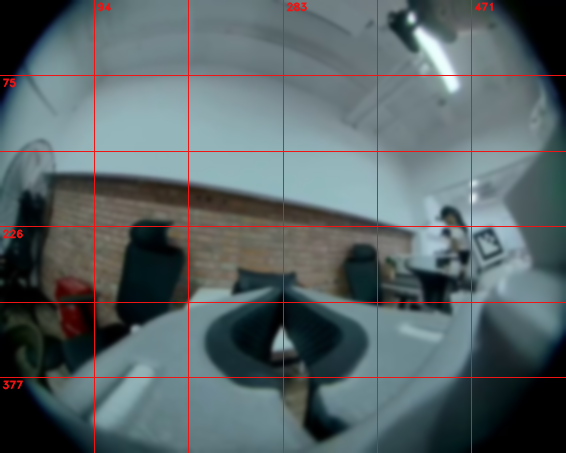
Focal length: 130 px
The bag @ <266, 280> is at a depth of 599 millimeters.
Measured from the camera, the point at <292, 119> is 1099 millimeters away.
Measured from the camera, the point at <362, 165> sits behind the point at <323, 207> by 309 millimeters.
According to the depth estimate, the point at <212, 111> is 824 millimeters from the camera.
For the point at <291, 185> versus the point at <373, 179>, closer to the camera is the point at <291, 185>.
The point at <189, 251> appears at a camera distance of 780 millimeters.
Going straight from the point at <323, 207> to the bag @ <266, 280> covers 740 millimeters.
